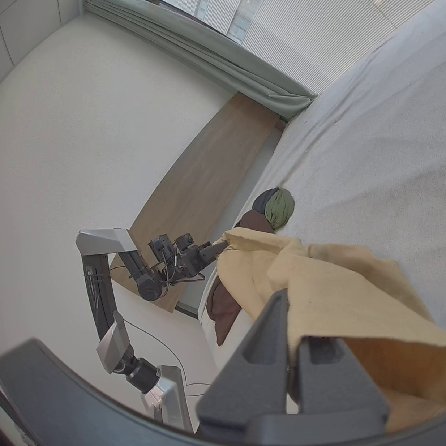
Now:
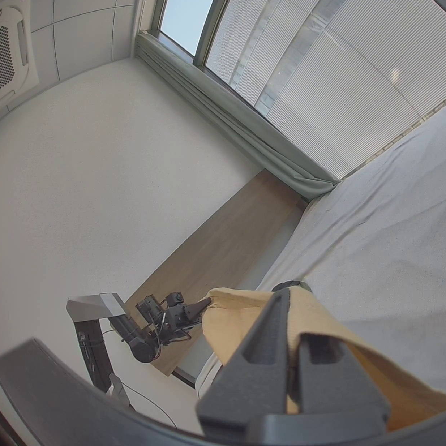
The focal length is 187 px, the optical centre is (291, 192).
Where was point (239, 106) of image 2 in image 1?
[202, 31]
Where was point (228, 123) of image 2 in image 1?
[192, 51]
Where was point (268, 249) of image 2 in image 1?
[251, 172]
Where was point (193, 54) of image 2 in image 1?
out of view
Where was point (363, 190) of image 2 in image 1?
[340, 94]
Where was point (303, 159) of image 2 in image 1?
[277, 75]
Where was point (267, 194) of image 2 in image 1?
[243, 117]
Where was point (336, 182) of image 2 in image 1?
[313, 96]
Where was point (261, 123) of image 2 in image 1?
[227, 44]
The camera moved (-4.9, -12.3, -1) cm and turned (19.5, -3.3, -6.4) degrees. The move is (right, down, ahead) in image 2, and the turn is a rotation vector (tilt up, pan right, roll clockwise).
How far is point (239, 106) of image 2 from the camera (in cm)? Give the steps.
Match in image 1: (202, 31)
Lens distortion: too large to triangulate
Estimated depth ≈ 129.8 cm
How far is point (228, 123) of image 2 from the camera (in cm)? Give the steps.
Match in image 1: (192, 51)
Lens distortion: too large to triangulate
Estimated depth ≈ 138.1 cm
